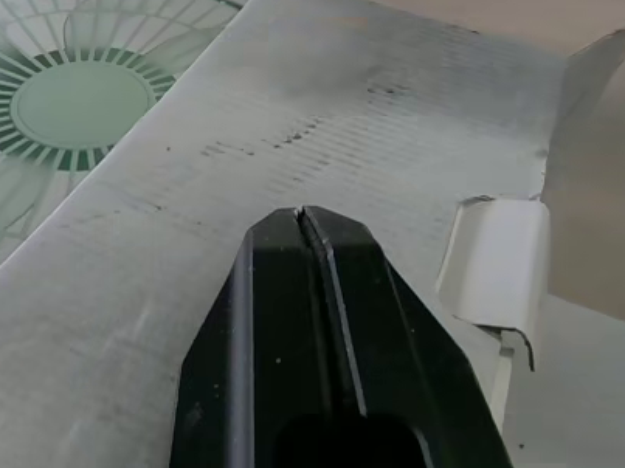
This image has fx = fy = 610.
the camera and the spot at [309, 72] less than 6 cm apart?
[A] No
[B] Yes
[A]
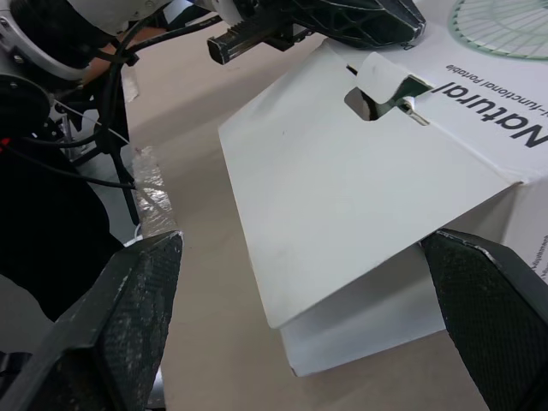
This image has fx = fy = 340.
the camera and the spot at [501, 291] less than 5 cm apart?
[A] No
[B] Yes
[A]
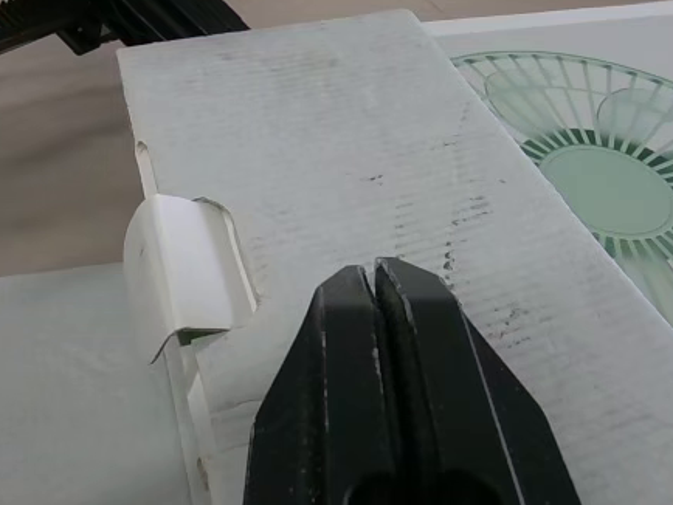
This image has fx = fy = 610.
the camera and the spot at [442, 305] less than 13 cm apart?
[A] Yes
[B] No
[A]
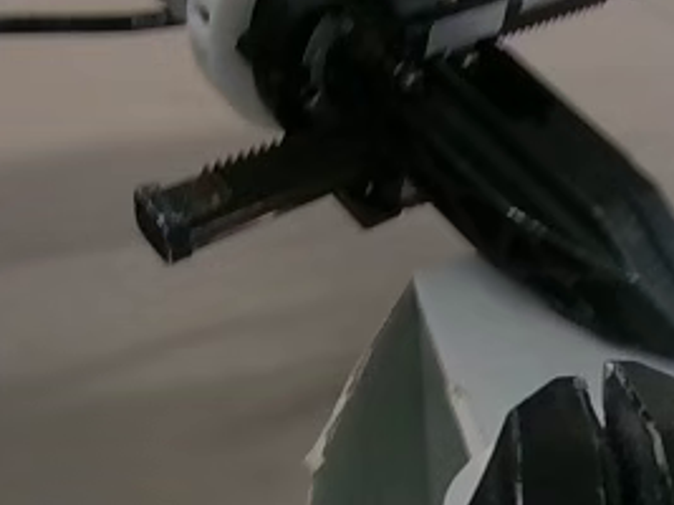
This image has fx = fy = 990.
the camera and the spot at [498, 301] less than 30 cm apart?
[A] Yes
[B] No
[A]
